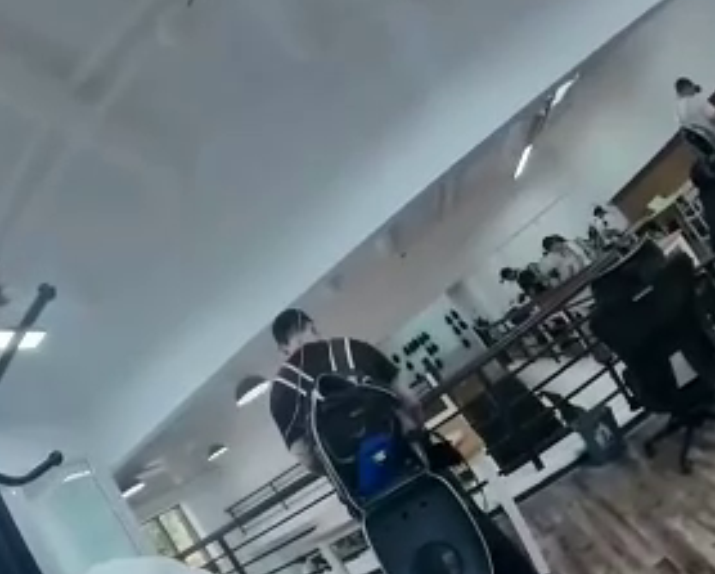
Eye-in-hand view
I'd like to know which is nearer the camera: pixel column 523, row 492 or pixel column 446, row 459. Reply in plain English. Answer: Pretty sure it's pixel column 446, row 459.
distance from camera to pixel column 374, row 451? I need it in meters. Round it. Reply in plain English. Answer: It's 1.1 meters away.
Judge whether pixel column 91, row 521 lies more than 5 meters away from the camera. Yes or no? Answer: no
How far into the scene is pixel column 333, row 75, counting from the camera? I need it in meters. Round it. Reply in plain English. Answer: It's 3.3 meters away.
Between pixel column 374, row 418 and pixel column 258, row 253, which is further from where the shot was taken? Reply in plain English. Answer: pixel column 258, row 253
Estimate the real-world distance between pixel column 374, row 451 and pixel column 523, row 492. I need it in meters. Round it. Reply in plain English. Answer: Just about 1.9 meters.
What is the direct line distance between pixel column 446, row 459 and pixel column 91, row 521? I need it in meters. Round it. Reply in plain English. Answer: Just about 3.2 meters.
